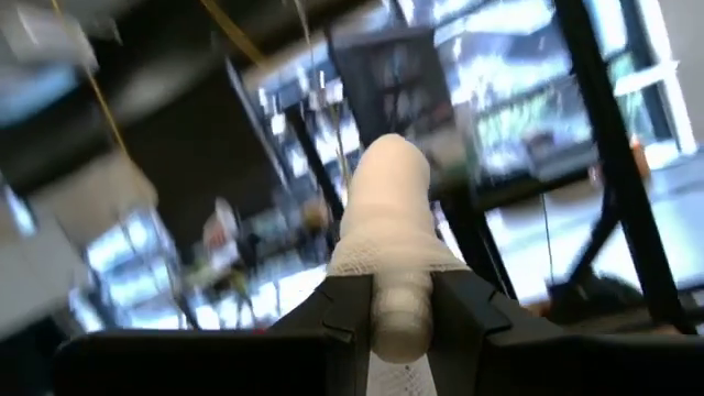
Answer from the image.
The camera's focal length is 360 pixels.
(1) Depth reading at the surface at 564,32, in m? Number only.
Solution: 0.50
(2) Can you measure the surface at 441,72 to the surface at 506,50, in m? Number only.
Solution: 1.84
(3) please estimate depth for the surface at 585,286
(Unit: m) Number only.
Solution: 0.71
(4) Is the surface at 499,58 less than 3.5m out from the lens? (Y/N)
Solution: Y
